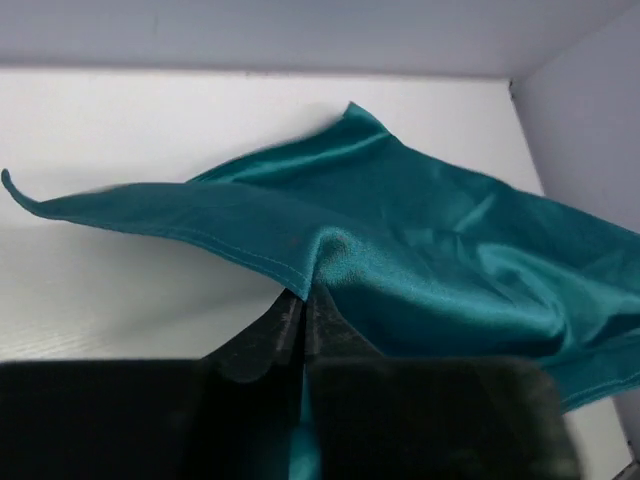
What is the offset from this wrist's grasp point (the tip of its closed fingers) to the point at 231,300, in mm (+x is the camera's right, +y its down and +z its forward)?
(-93, 43, 275)

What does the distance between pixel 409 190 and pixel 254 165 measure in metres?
0.188

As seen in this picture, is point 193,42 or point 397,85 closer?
point 193,42

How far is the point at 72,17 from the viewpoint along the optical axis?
339 millimetres

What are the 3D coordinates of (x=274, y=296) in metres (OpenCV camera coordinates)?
(-0.055, 0.058, 0.447)

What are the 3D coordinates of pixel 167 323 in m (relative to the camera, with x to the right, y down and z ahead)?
(-0.156, 0.078, 0.391)

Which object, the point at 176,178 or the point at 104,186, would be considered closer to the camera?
the point at 104,186

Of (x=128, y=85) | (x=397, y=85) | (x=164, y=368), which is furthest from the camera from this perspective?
(x=397, y=85)

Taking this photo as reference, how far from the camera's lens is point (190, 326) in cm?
40.0

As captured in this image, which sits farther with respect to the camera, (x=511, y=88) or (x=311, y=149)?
(x=511, y=88)

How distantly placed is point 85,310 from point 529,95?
815mm

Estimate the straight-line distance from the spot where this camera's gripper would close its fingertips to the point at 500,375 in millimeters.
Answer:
118

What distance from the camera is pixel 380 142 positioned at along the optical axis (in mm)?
514

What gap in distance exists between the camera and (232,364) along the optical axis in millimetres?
72

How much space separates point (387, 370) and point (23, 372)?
0.103 feet

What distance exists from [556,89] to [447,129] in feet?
0.844

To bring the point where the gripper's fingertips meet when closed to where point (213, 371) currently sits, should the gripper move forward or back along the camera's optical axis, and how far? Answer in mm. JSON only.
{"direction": "back", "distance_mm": 111}

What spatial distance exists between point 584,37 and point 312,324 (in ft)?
2.635

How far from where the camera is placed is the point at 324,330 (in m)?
0.094

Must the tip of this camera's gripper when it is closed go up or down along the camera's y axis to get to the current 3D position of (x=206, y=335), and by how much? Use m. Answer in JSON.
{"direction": "down", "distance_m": 0.077}

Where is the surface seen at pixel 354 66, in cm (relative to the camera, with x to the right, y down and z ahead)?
(4.5, -25.3, 55.0)

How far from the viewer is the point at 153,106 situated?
424 mm

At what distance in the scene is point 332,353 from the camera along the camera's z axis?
0.080 meters

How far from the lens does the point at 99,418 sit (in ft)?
0.102

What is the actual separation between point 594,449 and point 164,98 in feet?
2.697

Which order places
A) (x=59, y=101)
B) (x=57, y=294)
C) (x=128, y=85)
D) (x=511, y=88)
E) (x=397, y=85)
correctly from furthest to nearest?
(x=511, y=88)
(x=397, y=85)
(x=128, y=85)
(x=59, y=101)
(x=57, y=294)

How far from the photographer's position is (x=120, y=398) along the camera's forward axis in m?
0.032
